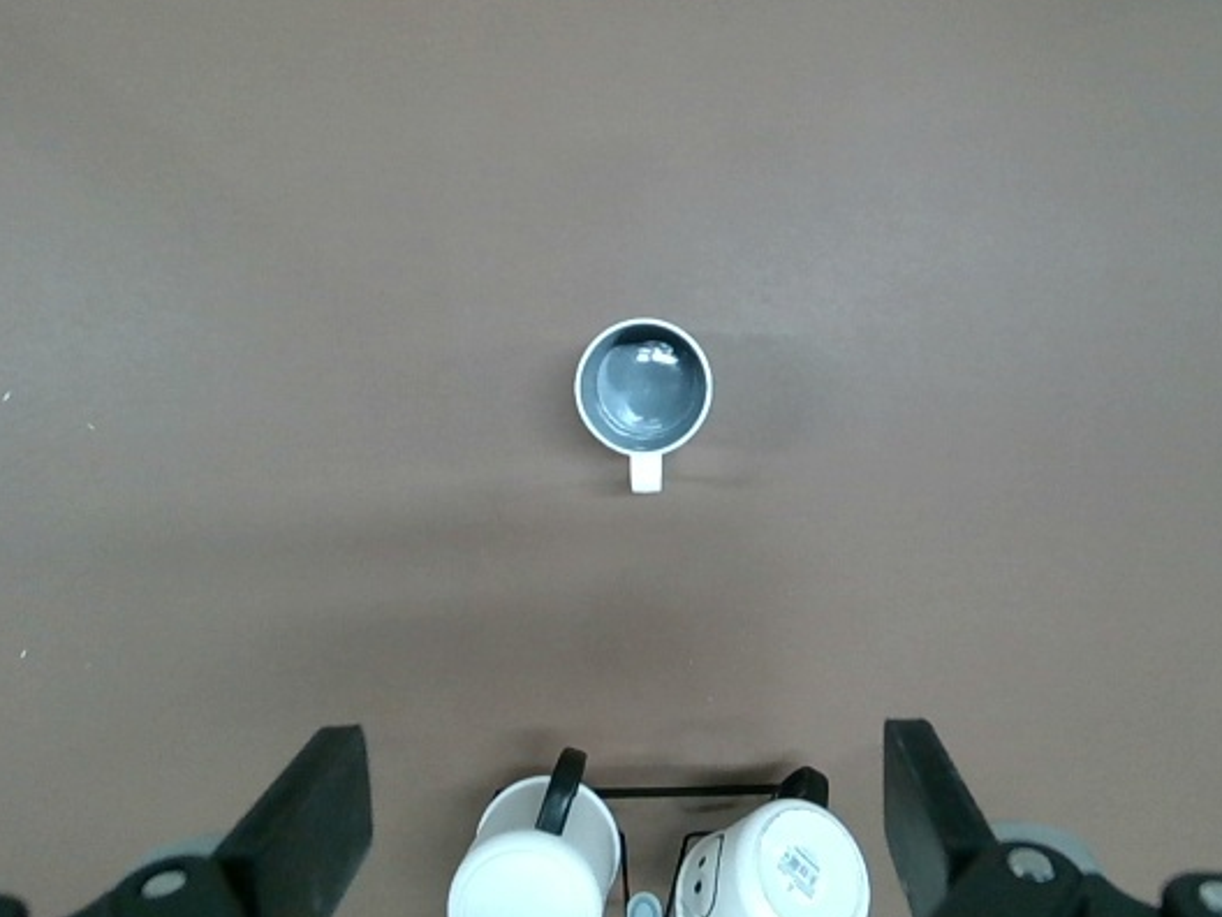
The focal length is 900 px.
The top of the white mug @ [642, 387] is 59 mm above the tabletop.
